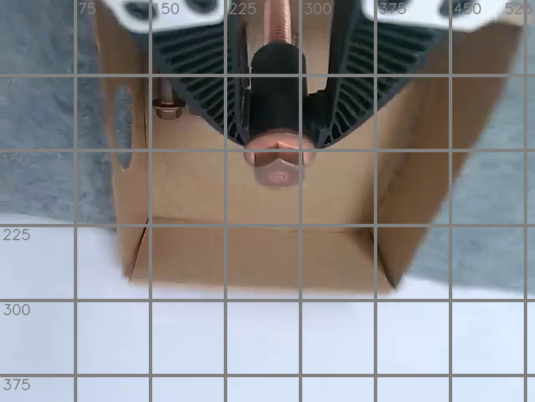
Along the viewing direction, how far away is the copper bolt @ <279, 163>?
The copper bolt @ <279, 163> sits about 4.3 inches away.
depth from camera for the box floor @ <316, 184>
Looks like 11.5 inches.
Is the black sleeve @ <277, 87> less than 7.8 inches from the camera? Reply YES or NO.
YES
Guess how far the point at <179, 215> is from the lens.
Roughly 12.0 inches.
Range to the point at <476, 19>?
It's roughly 2.8 inches from the lens.
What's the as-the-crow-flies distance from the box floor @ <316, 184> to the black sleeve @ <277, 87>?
It comes to 7.0 inches.
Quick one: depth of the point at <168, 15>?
The point at <168, 15> sits about 2.9 inches away.
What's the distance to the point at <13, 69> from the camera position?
Its depth is about 9.3 inches.
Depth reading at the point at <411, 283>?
That's 14.4 inches.
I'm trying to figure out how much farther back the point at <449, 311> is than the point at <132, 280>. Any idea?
The point at <449, 311> sits 3.7 inches further back.
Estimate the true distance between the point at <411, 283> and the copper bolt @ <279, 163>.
Somewhere around 12.0 inches.
